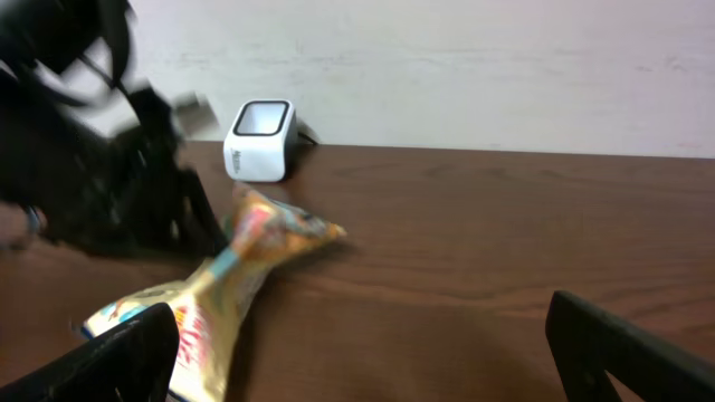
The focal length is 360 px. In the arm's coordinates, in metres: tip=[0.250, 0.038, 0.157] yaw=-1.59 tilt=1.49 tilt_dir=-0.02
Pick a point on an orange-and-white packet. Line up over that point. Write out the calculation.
Orange-and-white packet: pixel (276, 232)
Going straight down, the gripper lands: below the picture
Offset right in the picture ≈ -0.071 m
Offset up in the picture ≈ 0.193 m
Picture right, in the arm's axes = (cos(yaw), sin(yaw)) = (cos(-1.59), sin(-1.59)) = (-0.019, -1.000)
Picture up, in the arm's axes = (-sin(yaw), cos(yaw)) = (1.000, -0.019)
Move = offset right × picture right + offset up × picture up = -0.071 × (-0.019, -1.000) + 0.193 × (1.000, -0.019) = (0.194, 0.067) m
Goal = tip + move = (0.250, 0.038) + (0.194, 0.067) = (0.444, 0.105) m
Distance to move = √(0.194² + 0.067²) = 0.205 m
Lined up to begin with (within 0.02 m)? 0.205 ≥ 0.02, so no
